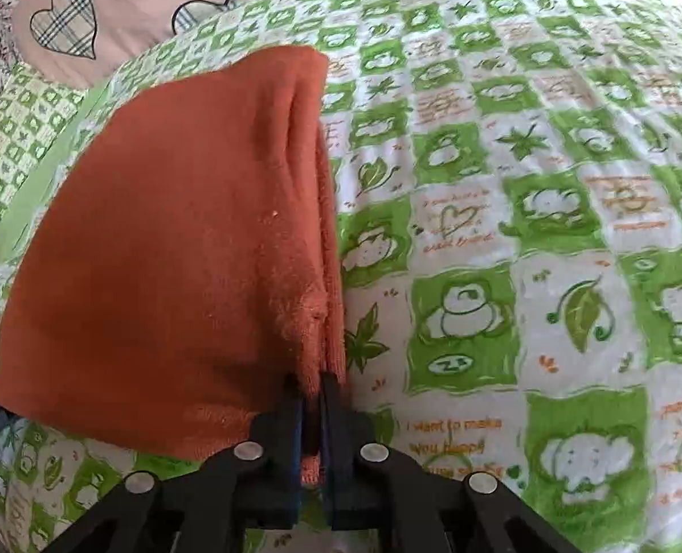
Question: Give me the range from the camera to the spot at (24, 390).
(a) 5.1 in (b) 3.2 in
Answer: (a)

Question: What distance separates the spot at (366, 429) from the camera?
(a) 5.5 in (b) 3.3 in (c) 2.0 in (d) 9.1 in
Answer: (b)

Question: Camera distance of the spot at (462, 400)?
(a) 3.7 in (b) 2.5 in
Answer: (a)

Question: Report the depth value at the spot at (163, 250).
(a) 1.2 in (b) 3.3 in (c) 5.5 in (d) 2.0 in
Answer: (c)

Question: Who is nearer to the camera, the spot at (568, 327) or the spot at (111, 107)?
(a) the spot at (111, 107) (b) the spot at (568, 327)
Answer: (b)

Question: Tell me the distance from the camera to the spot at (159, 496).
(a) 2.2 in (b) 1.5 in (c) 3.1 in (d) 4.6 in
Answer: (a)

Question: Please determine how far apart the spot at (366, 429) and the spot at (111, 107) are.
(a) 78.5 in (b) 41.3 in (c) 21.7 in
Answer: (c)

